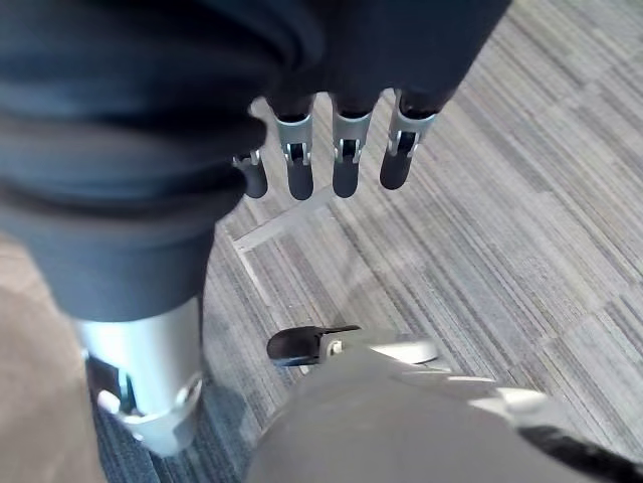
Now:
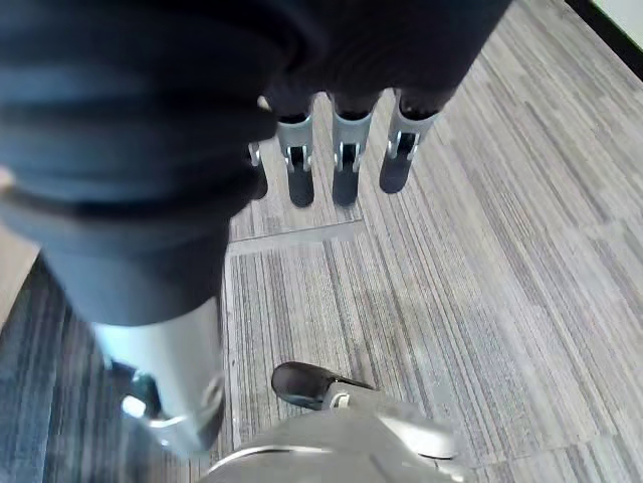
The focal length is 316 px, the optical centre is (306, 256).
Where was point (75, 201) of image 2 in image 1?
on the gripper
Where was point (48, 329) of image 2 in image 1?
hidden
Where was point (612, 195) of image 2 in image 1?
[580, 57]
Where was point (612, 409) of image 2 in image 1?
[632, 259]
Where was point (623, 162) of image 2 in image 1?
[581, 19]
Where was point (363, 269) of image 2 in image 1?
[376, 217]
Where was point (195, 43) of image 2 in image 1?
on the gripper
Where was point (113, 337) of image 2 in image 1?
on the gripper
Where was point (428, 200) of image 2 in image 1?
hidden
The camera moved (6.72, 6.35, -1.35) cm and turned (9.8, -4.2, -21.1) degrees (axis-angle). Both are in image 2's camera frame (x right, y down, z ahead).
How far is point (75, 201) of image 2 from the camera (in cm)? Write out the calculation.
In image 1: it moves with the camera, so can't triangulate
Depth by eye ≈ 4.9 cm
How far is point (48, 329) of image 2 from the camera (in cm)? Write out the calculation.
In image 1: hidden, so can't triangulate
Depth by eye ≈ 58.3 cm
